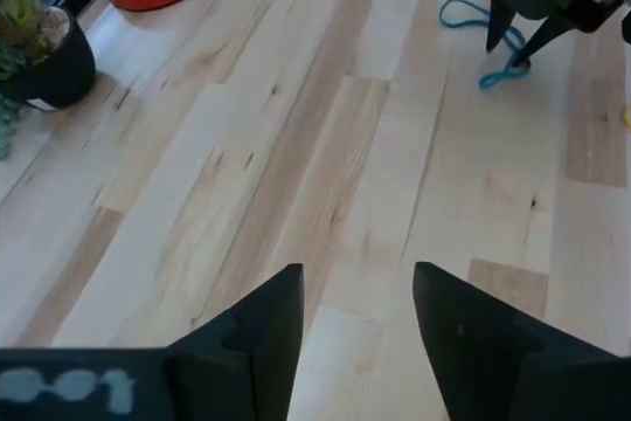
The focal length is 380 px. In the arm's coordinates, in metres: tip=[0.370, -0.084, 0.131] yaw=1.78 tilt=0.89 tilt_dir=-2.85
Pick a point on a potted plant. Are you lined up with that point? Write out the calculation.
Potted plant: at (22, 60)
Where the gripper would land, going straight down: (371, 363)
Offset right in the image ≈ -0.282 m
Offset up in the image ≈ 0.241 m
Image right, in the arm's axes = (cos(yaw), sin(yaw)) = (cos(1.78), sin(1.78)) = (-0.208, 0.978)
Image up, in the arm's axes = (-sin(yaw), cos(yaw)) = (-0.978, -0.208)
Move = offset right · image right + offset up · image up = -0.282 · (-0.208, 0.978) + 0.241 · (-0.978, -0.208) = (-0.177, -0.326) m
New position = tip + move = (0.370, -0.084) + (-0.177, -0.326) = (0.193, -0.410) m
Length of the move = √((-0.177)² + (-0.326)²) = 0.371 m
Lined up (within 0.02 m)? 0.371 ≥ 0.02, so no
